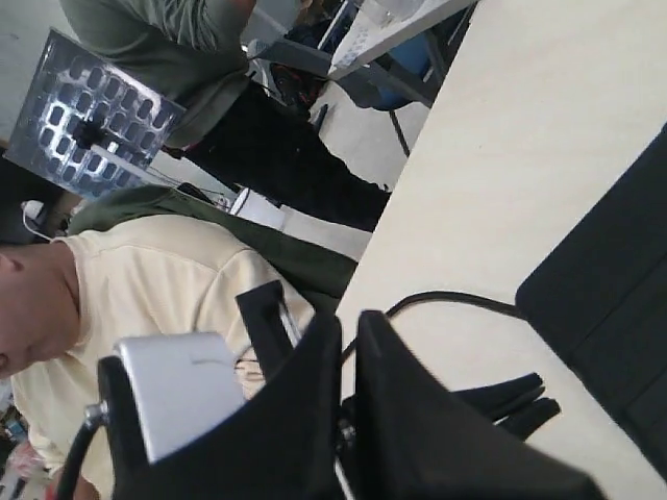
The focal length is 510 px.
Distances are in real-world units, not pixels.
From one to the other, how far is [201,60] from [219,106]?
12.8cm

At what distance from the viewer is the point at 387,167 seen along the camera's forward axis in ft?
7.413

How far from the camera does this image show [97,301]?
0.687 m

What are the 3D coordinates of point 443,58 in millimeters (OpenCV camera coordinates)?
(239, -369, 1114)

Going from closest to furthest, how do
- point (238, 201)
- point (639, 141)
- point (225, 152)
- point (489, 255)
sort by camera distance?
1. point (639, 141)
2. point (489, 255)
3. point (225, 152)
4. point (238, 201)

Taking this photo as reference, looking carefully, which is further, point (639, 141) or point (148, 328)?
point (148, 328)

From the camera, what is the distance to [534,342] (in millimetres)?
343

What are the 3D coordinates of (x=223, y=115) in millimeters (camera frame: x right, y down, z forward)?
(-279, -295, 1321)

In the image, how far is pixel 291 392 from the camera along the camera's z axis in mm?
80

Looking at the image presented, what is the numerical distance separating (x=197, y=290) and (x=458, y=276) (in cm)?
36.7

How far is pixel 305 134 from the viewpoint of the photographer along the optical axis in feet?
4.830

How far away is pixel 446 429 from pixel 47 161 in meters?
1.325

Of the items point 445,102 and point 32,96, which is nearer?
point 445,102

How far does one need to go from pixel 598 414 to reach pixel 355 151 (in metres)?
2.434

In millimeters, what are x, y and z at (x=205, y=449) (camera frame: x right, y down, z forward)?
(-15, 26, 62)

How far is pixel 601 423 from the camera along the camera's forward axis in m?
0.281

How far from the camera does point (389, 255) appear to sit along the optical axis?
0.550 metres

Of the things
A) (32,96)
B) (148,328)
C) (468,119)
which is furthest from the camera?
(32,96)

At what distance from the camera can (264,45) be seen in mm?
1424

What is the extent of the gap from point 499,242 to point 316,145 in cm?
112.2

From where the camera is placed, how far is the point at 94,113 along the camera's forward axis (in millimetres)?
1128

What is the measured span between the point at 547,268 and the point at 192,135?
1.133 m
